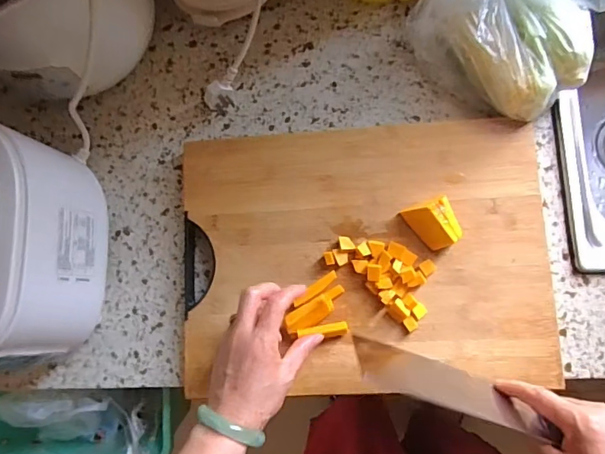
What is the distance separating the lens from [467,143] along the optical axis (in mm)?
519

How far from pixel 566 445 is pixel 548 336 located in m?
0.14

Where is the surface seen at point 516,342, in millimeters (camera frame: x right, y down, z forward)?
(225, 122, 487)

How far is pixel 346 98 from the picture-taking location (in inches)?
22.13

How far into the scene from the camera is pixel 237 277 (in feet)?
1.71

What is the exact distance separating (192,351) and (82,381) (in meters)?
0.15

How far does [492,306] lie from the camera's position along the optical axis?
0.49 m

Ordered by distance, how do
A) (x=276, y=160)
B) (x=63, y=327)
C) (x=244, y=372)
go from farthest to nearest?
(x=276, y=160) → (x=63, y=327) → (x=244, y=372)

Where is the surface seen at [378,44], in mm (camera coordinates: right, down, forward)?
(93, -224, 568)

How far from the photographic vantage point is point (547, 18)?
1.583 feet

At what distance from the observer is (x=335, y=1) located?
581 millimetres

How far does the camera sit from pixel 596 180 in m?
0.72

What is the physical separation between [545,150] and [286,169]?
29.8cm

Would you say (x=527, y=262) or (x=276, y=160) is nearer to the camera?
(x=527, y=262)

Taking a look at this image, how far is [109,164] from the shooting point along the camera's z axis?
22.71 inches

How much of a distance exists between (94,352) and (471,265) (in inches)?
17.40

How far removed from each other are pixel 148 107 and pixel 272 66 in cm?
16.5

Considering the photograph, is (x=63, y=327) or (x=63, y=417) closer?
(x=63, y=327)

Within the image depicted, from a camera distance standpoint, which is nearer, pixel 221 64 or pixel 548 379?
pixel 548 379

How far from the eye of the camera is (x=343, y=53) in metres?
0.57

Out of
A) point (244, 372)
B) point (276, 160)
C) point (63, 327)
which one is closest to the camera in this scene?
point (244, 372)

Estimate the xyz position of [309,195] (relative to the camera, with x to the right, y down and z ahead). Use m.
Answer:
(0.008, -0.036, 0.521)

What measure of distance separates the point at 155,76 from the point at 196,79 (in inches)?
2.17
